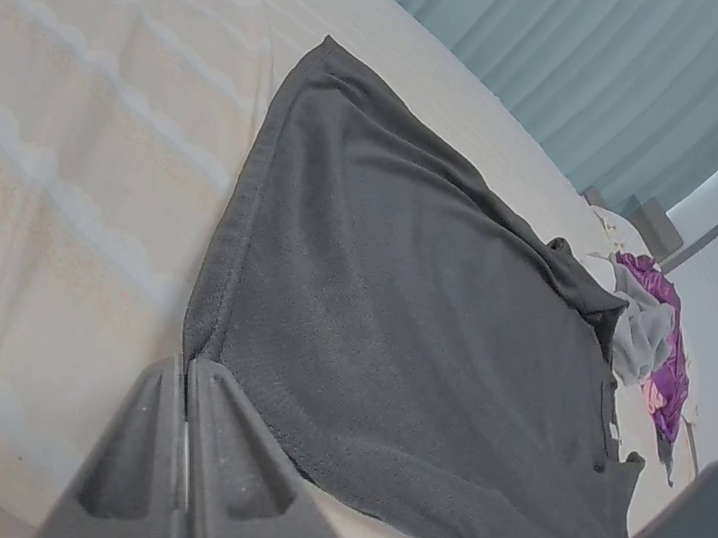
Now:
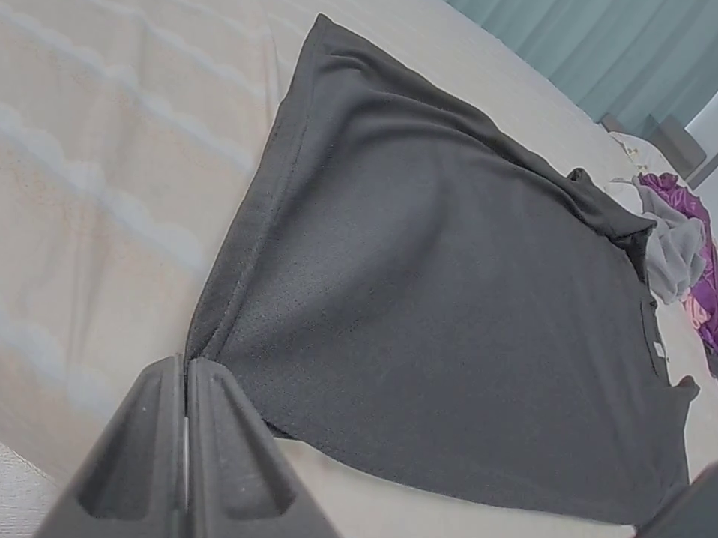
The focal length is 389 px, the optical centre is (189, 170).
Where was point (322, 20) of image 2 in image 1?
[329, 41]
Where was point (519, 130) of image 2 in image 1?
[506, 190]
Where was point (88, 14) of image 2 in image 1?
out of view
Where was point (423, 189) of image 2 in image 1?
[403, 236]
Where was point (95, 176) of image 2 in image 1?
[48, 164]
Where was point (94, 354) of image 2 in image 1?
[8, 364]
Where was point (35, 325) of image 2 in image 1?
out of view
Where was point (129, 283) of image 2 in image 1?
[61, 290]
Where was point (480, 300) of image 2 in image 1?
[444, 362]
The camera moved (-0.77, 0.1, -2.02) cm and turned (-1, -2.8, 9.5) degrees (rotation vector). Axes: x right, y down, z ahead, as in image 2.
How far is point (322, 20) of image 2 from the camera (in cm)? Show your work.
Same point in image 1: (329, 41)
Lens distortion: too large to triangulate
Depth by eye ≈ 41.8 cm
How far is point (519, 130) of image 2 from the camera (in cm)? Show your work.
Same point in image 1: (506, 190)
Lens distortion: too large to triangulate
Depth by eye ≈ 46.7 cm
